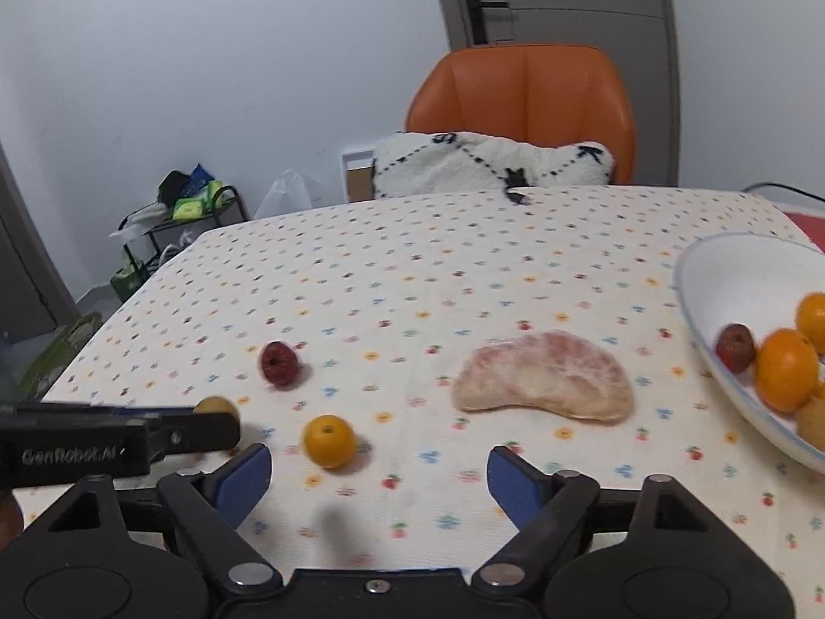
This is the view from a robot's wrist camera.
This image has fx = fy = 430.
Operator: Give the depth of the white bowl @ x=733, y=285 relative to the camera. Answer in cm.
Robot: 20.7 cm.
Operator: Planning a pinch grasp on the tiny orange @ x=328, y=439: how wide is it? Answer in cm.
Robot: 2.3 cm.
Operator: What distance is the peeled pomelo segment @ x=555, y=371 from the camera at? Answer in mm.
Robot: 195 mm.
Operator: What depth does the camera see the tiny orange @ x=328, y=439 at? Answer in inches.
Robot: 7.4 in.
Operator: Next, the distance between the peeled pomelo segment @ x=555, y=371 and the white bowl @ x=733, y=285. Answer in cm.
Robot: 15.7 cm.
